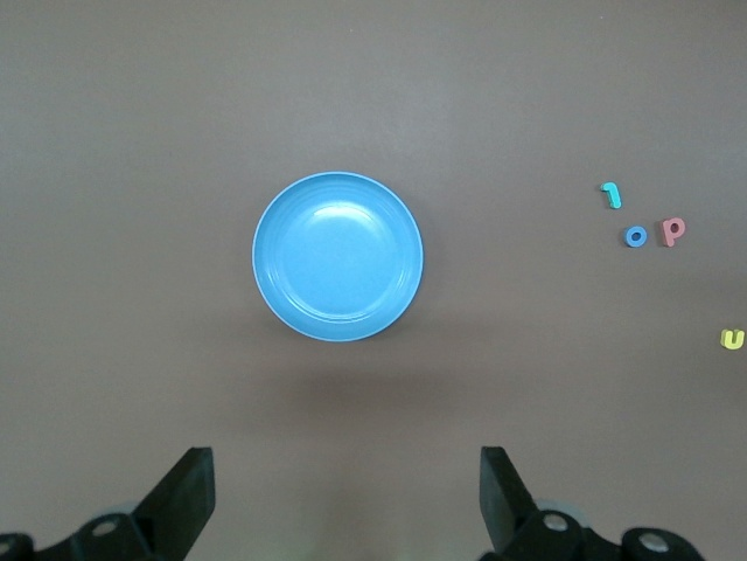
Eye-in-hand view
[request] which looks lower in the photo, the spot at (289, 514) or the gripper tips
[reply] the spot at (289, 514)
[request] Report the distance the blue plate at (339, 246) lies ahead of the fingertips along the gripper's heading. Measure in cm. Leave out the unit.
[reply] 38.4
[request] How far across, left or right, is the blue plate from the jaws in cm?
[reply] left: 3.6
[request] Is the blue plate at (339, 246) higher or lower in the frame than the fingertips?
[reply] higher
